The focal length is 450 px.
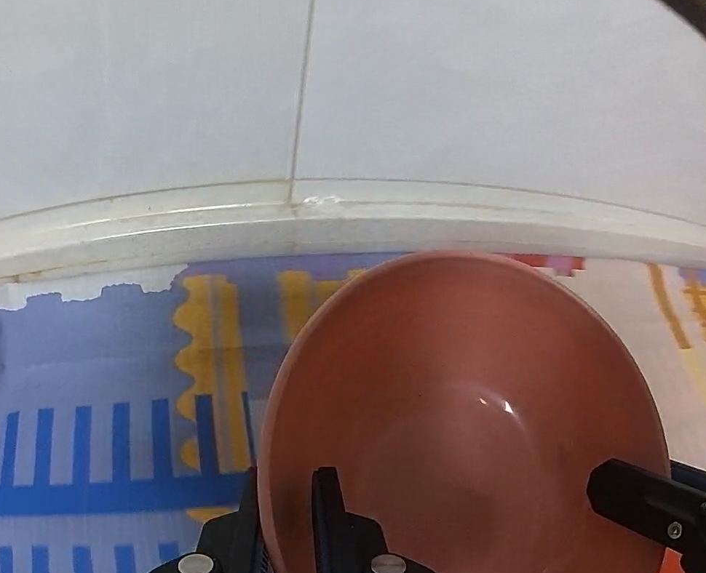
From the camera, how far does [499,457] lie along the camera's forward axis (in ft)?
0.469

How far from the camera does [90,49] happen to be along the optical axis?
162mm

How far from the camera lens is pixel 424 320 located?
14.5 centimetres

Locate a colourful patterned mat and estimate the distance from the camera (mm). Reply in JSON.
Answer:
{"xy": [93, 455], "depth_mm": 187}

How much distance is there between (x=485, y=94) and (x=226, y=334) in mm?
208

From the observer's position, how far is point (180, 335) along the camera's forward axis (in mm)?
238

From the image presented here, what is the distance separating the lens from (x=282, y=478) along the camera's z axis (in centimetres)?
10.0

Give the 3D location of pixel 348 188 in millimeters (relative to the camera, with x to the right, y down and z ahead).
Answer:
(-2, -62, 277)

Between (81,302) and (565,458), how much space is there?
260 mm

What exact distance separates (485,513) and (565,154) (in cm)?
26.2

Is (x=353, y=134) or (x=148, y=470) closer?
(x=148, y=470)

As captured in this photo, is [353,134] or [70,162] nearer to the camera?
[70,162]

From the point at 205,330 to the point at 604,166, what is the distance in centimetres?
31.8

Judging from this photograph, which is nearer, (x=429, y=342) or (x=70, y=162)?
(x=429, y=342)

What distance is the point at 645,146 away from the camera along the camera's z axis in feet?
0.976

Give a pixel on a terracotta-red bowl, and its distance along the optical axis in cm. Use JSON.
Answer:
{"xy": [464, 426], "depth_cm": 14.7}

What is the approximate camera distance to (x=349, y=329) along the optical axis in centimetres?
12.9

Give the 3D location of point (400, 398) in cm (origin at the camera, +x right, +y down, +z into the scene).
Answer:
(1.6, 3.7, 14.6)

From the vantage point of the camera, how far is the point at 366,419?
0.138 m
